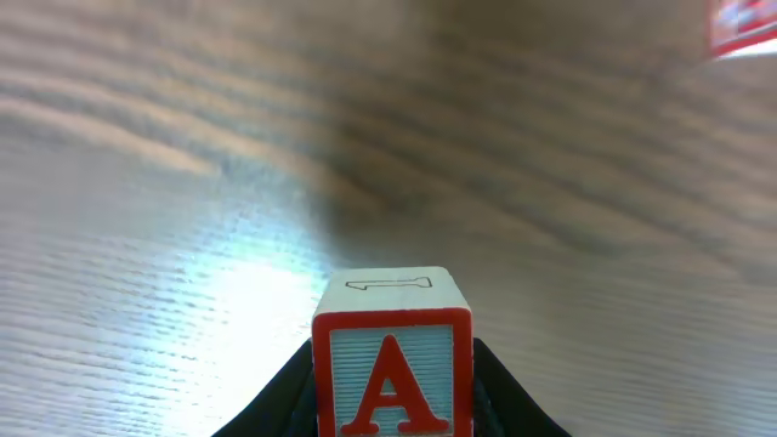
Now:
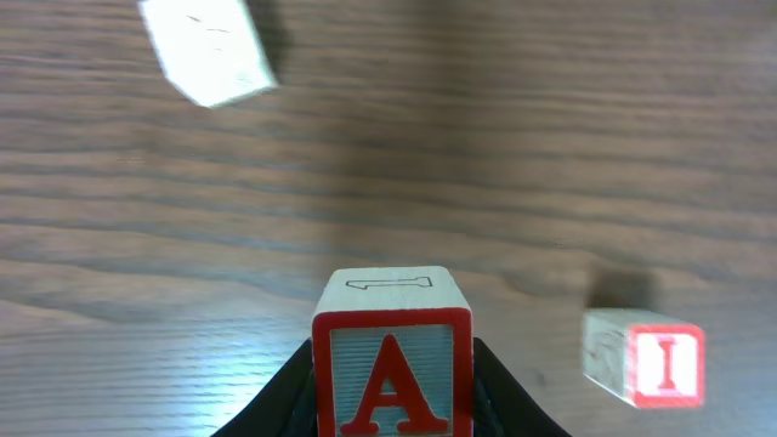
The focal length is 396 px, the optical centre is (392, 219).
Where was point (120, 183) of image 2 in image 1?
[612, 112]
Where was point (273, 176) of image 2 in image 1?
[744, 143]
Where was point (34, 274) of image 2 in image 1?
[514, 182]
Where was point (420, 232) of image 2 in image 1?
out of view
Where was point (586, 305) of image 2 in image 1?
out of view
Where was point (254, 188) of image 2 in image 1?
[724, 151]
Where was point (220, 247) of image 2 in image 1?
[677, 199]
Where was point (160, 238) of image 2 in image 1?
[630, 177]
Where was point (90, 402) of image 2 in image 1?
[526, 314]
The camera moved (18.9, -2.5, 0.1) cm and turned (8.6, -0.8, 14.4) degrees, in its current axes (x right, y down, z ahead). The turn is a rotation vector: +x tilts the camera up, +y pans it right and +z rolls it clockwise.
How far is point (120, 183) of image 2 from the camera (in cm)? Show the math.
Same point in image 1: (612, 112)
Lens distortion: small
Corrected for the turn = (612, 112) rotated by (-8.6, 0.8, -14.4) degrees = (585, 123)
Parallax in x = 585 - 120 = 465 px
Pixels from centre = 585 - 392 = 193 px
Depth = (focal length * move right - pixels from centre * move ahead) / parallax = (396 * 18.9 - 193 * 0.1) / 465 = (7484.4 - 19.3) / 465 = 7465.1 / 465 = 16.1 cm
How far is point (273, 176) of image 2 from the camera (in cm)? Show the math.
Same point in image 1: (744, 143)
Lens distortion: small
Corrected for the turn = (744, 143) rotated by (-8.6, 0.8, -14.4) degrees = (720, 119)
Parallax in x = 720 - 273 = 447 px
Pixels from centre = 720 - 392 = 328 px
Depth = (focal length * move right - pixels from centre * move ahead) / parallax = (396 * 18.9 - 328 * 0.1) / 447 = (7484.4 - 32.8) / 447 = 7451.6 / 447 = 16.7 cm
